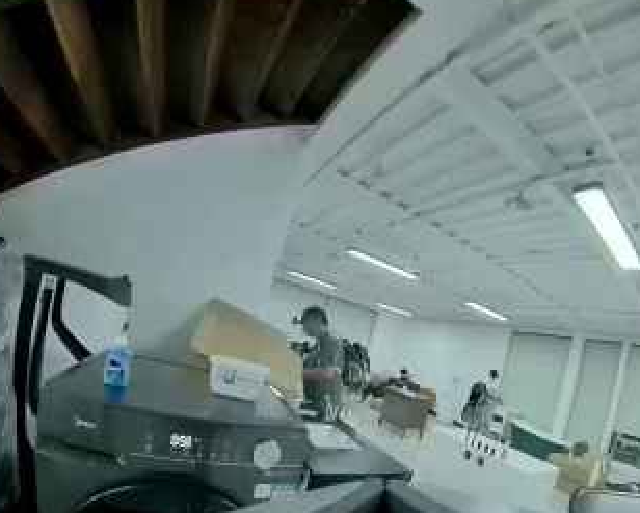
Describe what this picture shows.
A bright, white-walled room with a dark front-loading appliance in the foreground, a few people further back, and furniture spread around under ceiling lights.

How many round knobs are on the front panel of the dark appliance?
There is one round knob on the panel.

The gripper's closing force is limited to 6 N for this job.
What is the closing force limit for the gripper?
6 N

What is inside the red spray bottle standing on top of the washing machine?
The bottle on the machine is blue, not red.

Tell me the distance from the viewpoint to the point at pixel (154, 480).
0.51 m.

